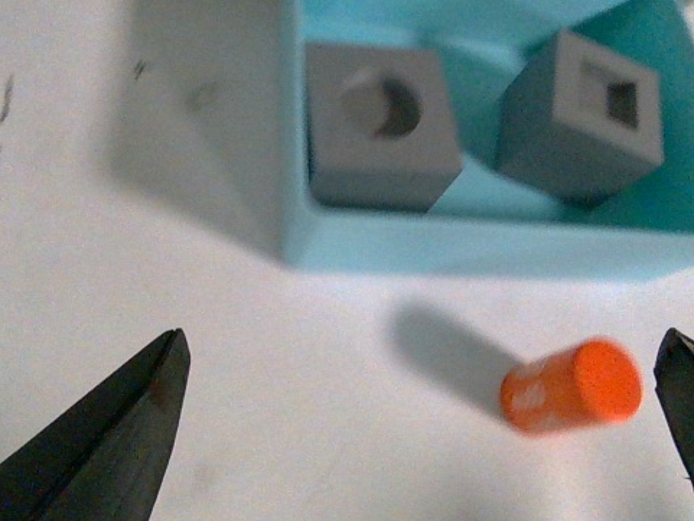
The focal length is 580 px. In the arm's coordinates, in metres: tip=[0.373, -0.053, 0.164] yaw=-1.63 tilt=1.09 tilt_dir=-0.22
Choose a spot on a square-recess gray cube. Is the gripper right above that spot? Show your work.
Square-recess gray cube: at (546, 149)
Going straight down, the gripper lands at: (224, 485)
Gap right in the image ≈ 0.188 m
Gap up in the image ≈ 0.221 m
Image right, in the arm's axes = (cos(yaw), sin(yaw)) = (cos(-1.63), sin(-1.63)) = (-0.059, -0.998)
Image up, in the arm's axes = (-sin(yaw), cos(yaw)) = (0.998, -0.059)
Move = gap right × image right + gap up × image up = 0.188 × (-0.059, -0.998) + 0.221 × (0.998, -0.059) = (0.209, -0.201) m
Goal = tip + move = (0.373, -0.053) + (0.209, -0.201) = (0.582, -0.254) m
Length of the move = √(0.209² + (-0.201)²) = 0.290 m
Lined up (within 0.02 m)? 0.290 ≥ 0.02, so no
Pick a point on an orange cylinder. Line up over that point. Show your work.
Orange cylinder: at (570, 386)
Going straight down, the gripper lands at: (224, 485)
Gap right in the image ≈ 0.167 m
Gap up in the image ≈ 0.049 m
Image right, in the arm's axes = (cos(yaw), sin(yaw)) = (cos(-1.63), sin(-1.63)) = (-0.059, -0.998)
Image up, in the arm's axes = (-sin(yaw), cos(yaw)) = (0.998, -0.059)
Move = gap right × image right + gap up × image up = 0.167 × (-0.059, -0.998) + 0.049 × (0.998, -0.059) = (0.039, -0.170) m
Goal = tip + move = (0.373, -0.053) + (0.039, -0.170) = (0.412, -0.223) m
Length of the move = √(0.039² + (-0.170)²) = 0.174 m
Lined up already (within 0.02 m)? 0.174 ≥ 0.02, so no
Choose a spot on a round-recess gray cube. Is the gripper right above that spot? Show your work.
Round-recess gray cube: at (348, 155)
Going straight down, the gripper lands at: (224, 485)
Gap right in the image ≈ 0.035 m
Gap up in the image ≈ 0.162 m
Image right, in the arm's axes = (cos(yaw), sin(yaw)) = (cos(-1.63), sin(-1.63)) = (-0.059, -0.998)
Image up, in the arm's axes = (-sin(yaw), cos(yaw)) = (0.998, -0.059)
Move = gap right × image right + gap up × image up = 0.035 × (-0.059, -0.998) + 0.162 × (0.998, -0.059) = (0.160, -0.044) m
Goal = tip + move = (0.373, -0.053) + (0.160, -0.044) = (0.533, -0.097) m
Length of the move = √(0.160² + (-0.044)²) = 0.166 m
Lined up (within 0.02 m)? 0.166 ≥ 0.02, so no
